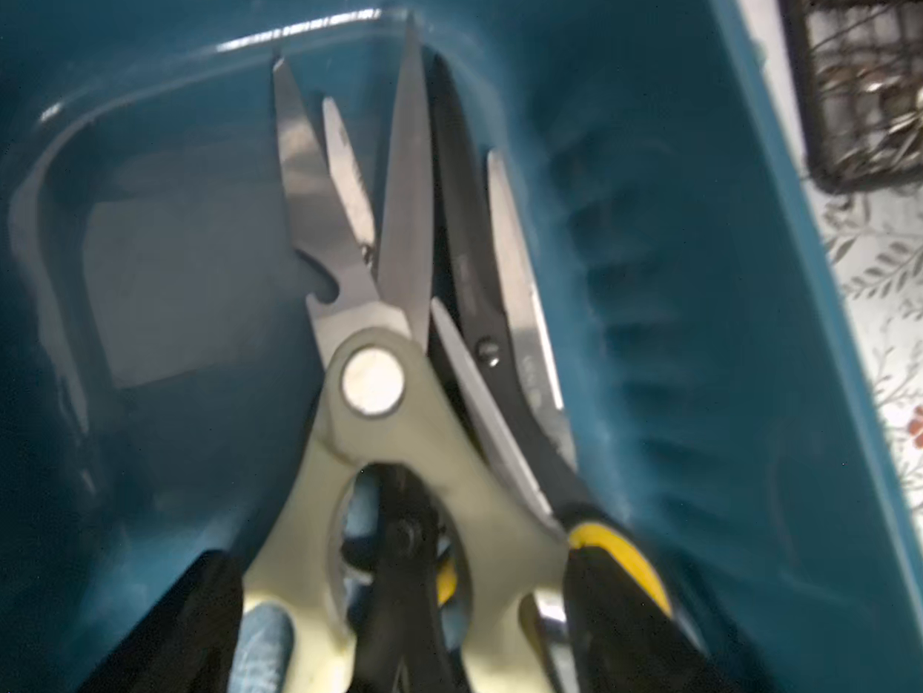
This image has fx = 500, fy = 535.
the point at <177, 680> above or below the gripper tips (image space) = below
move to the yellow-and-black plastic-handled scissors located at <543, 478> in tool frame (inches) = 1.3 to the right, 0.1 up, 0.8 forward
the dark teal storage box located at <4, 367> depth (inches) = 4.5
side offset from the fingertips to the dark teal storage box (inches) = 3.5 to the left
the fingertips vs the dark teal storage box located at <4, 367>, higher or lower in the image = lower
